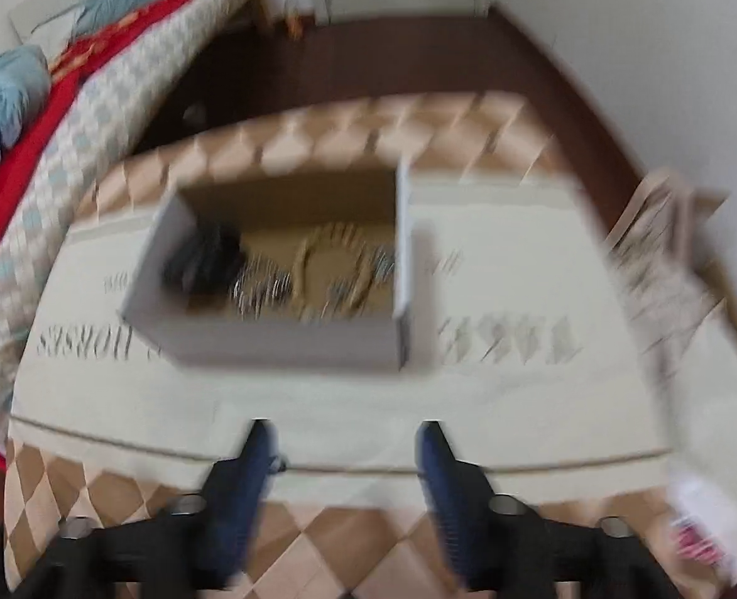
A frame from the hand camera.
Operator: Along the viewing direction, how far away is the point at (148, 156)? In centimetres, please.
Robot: roughly 41.8 centimetres
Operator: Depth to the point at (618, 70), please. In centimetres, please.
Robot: roughly 79.2 centimetres
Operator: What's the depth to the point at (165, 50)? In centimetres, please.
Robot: roughly 70.2 centimetres
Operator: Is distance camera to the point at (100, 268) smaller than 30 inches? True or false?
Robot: true
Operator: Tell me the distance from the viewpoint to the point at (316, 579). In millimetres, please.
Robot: roughly 184 millimetres
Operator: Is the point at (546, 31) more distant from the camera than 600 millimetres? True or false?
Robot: true
